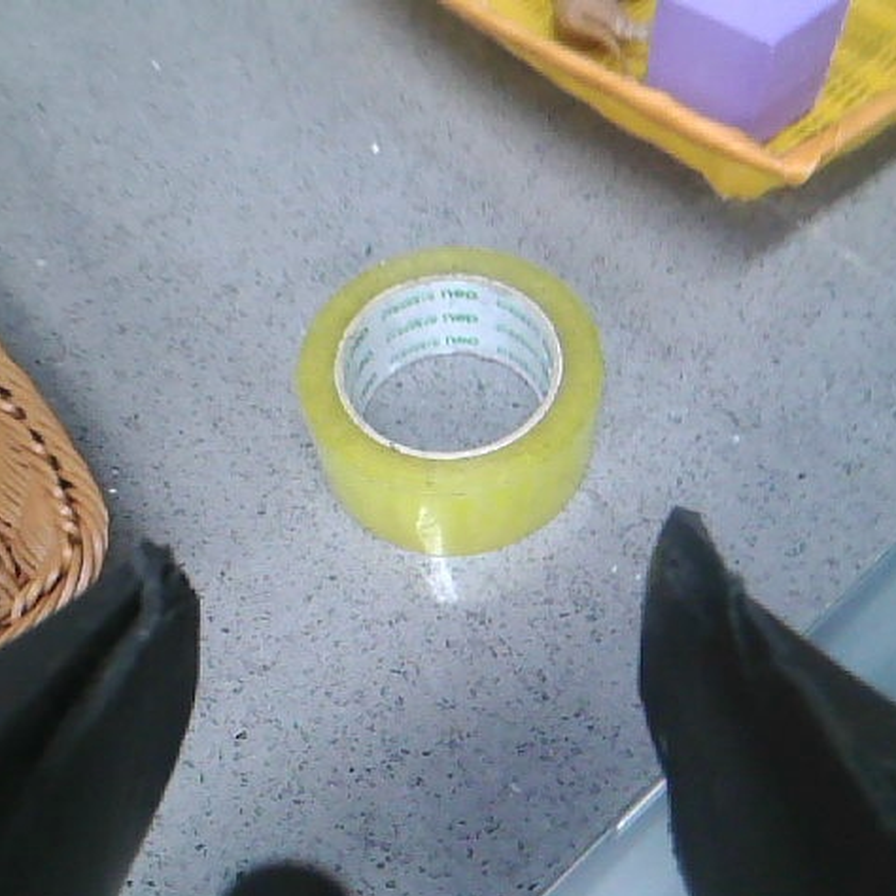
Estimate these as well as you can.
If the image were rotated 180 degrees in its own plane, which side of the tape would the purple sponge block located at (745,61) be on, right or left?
Left.
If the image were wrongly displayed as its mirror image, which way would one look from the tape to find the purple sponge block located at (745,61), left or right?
Left.
